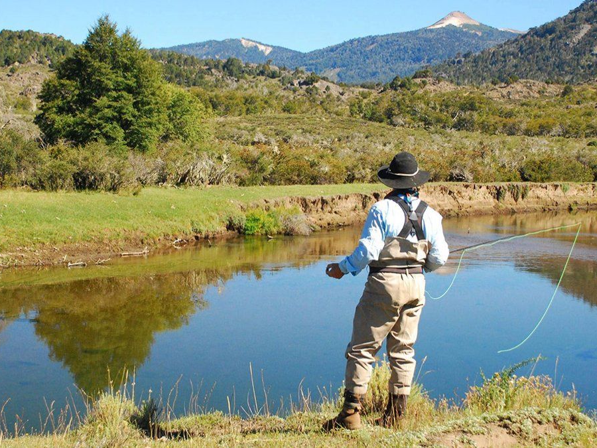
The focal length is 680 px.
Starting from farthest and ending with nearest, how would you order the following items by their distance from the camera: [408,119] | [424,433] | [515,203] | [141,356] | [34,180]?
1. [408,119]
2. [515,203]
3. [34,180]
4. [141,356]
5. [424,433]

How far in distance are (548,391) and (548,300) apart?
765 centimetres

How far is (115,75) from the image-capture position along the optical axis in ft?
95.1

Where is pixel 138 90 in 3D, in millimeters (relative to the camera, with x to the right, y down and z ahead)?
(-7088, -5899, 29973)

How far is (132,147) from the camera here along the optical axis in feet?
96.7

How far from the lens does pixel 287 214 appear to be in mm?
24654

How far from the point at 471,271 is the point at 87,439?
1375 cm

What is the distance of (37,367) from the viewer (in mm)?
9312

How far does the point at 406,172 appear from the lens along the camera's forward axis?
6066 mm

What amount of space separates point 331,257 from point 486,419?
528 inches

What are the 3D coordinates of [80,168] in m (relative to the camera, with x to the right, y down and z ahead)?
(-7.40, -1.87, 22.95)

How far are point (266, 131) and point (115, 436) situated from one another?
53.0 m

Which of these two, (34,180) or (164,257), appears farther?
(34,180)

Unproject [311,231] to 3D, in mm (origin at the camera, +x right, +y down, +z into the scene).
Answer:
(471, 291, 24907)

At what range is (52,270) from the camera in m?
16.0

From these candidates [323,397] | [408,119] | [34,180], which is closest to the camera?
[323,397]

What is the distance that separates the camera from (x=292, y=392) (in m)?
8.59

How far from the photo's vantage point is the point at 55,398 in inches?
321

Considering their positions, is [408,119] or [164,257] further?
[408,119]

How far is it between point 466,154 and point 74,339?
1379 inches

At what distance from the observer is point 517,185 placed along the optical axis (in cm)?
3706

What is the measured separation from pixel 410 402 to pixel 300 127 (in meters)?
58.4

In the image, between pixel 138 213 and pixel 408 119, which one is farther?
pixel 408 119
